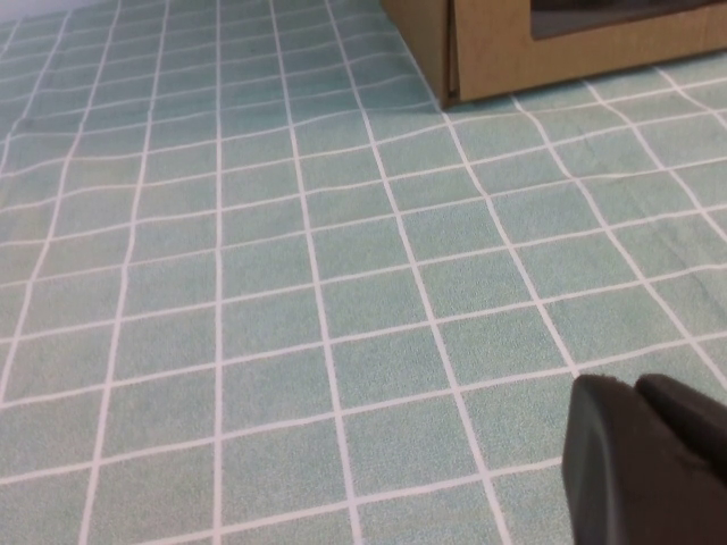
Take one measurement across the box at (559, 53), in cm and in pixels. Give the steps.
Physical size ~ 18.2 cm
Edge pixels: (412, 53), (699, 53)
Size in pixels = 699 - 412 = 287 px
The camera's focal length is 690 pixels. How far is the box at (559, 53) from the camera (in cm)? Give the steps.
Depth = focal length * physical size / size in pixels = 690 * 18.2 / 287 = 43.8 cm
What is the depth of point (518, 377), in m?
0.27
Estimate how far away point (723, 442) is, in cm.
9.1
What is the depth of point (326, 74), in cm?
49.4
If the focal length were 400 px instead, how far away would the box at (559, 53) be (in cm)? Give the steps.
Depth = focal length * physical size / size in pixels = 400 * 18.2 / 287 = 25.4 cm
